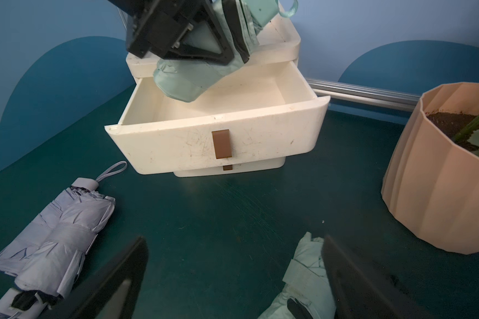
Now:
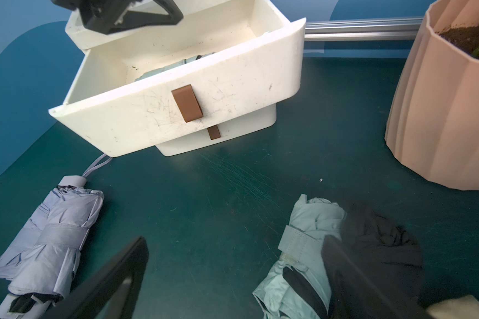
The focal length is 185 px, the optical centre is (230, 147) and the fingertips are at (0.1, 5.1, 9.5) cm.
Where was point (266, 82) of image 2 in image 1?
[289, 138]
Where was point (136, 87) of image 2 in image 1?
[184, 123]
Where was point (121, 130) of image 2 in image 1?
[158, 154]
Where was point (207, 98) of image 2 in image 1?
[238, 142]
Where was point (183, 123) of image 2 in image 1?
[212, 158]
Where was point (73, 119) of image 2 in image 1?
[124, 138]
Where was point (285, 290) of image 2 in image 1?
out of view
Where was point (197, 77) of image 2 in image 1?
[236, 125]
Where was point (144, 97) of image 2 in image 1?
[188, 132]
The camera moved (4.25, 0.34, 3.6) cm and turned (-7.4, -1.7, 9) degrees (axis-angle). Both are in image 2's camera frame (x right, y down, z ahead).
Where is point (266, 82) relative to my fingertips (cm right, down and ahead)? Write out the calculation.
Match in image 1: (289, 138)
Lens distortion: small
With the camera's turn undone = (289, 138) rotated by (7.4, 1.7, -9) degrees = (292, 104)
Disparity in x = 292 - 266 = 26 px
Pixels from centre = 292 - 230 = 62 px
Depth = (focal length * move right - pixels from centre * move ahead) / disparity = (185 * 4.25 - 62 * 3.6) / 26 = (786.25 - 223.2) / 26 = 563.05 / 26 = 21.7 cm
Right of the camera ~ 4.2 cm
Down from the camera ~ -7.0 cm
From the fingertips = (right, down, depth) - fingertips = (4.2, -7.0, 21.7) - (0.1, 5.1, 9.5) = (4.1, -12.1, 12.2) cm
Between the fingers? no
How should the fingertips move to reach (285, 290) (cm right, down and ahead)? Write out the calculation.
Match in image 1: out of view, so can't triangulate
Depth ~ 19.6 cm
Right of the camera ~ 5.9 cm
Down from the camera ~ 14.2 cm
From the fingertips = (right, down, depth) - fingertips = (5.9, 14.2, 19.6) - (0.1, 5.1, 9.5) = (5.8, 9.1, 10.1) cm
Between the fingers? no
